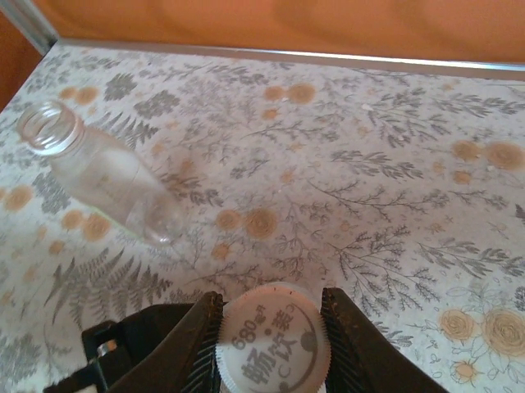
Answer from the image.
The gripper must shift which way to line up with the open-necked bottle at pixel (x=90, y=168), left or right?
Relative to the gripper, the open-necked bottle at pixel (x=90, y=168) is on the left.
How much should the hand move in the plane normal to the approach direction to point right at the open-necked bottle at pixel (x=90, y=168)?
Aligning the claw with the open-necked bottle at pixel (x=90, y=168) in the end effector's frame takes 14.1 cm to the left and 2.0 cm down.
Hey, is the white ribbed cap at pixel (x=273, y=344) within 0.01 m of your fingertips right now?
No
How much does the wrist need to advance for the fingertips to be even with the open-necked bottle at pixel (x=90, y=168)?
Counting only the direction the gripper points, the open-necked bottle at pixel (x=90, y=168) is ahead of the jaw tips by 16.6 cm.
